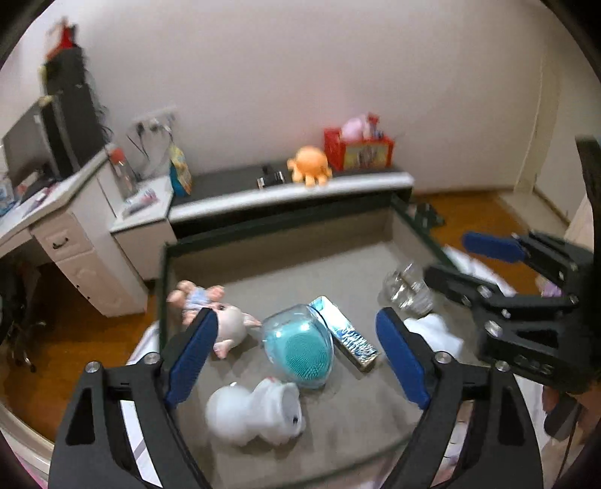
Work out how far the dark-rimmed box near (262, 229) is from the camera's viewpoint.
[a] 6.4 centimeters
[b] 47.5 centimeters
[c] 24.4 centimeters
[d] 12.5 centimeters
c
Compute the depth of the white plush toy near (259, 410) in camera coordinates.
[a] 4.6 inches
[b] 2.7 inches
a
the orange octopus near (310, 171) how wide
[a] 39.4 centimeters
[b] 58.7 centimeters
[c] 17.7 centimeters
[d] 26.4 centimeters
c
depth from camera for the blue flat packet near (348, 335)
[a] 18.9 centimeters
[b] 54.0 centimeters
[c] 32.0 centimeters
a
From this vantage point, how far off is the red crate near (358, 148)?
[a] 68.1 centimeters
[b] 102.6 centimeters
b
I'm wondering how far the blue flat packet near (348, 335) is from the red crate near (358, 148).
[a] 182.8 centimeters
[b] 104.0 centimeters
b
